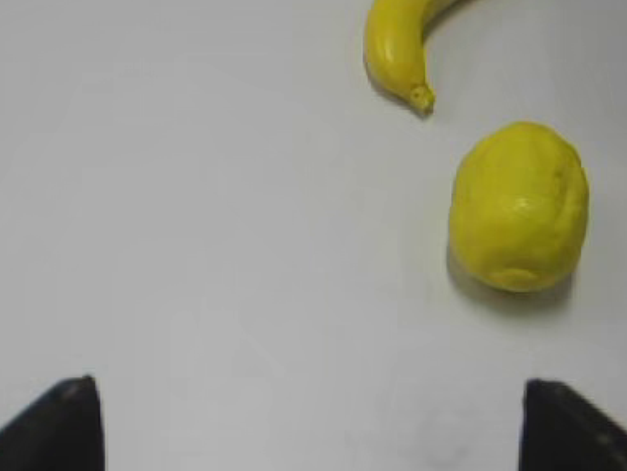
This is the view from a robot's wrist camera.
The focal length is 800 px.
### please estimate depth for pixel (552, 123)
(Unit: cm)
about 44.8cm

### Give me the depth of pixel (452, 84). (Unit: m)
about 0.470m

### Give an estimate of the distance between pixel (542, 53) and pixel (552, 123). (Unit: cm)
about 5.8cm

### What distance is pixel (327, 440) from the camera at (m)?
about 0.342m

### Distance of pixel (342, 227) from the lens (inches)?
about 16.1in

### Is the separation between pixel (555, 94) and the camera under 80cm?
yes

